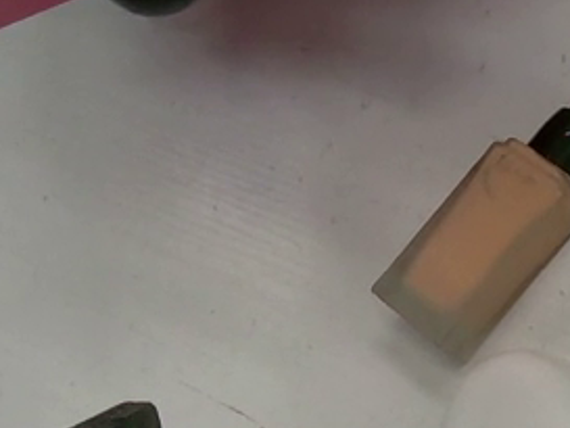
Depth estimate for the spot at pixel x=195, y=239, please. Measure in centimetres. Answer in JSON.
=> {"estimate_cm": 34.2}
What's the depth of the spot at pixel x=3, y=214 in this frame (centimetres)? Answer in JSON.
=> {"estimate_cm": 39.4}
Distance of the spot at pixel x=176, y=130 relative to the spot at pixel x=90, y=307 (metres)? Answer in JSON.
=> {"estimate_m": 0.082}
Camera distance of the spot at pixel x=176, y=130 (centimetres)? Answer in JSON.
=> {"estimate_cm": 36.6}
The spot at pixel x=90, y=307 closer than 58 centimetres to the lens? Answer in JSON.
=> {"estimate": true}
